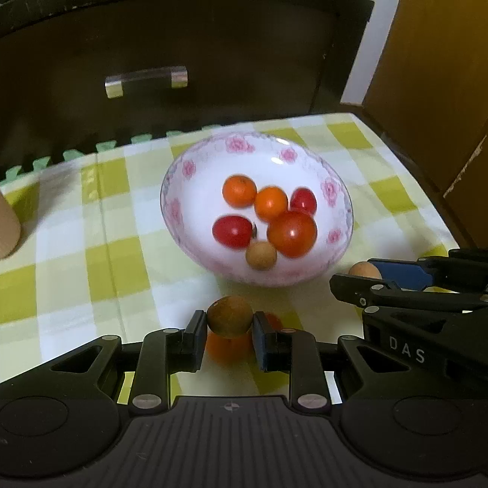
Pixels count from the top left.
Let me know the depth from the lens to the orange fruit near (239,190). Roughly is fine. around 25cm
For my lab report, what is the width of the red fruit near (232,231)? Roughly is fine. around 3cm
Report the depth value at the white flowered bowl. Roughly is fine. around 26cm
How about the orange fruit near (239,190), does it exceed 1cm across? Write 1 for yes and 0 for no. 1
